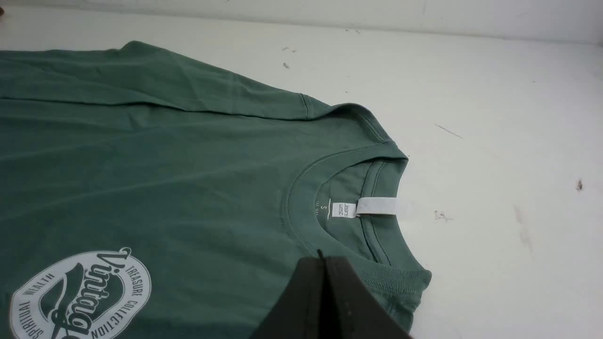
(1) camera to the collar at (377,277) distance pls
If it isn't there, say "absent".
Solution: 28.0cm.
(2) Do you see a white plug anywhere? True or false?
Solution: False.
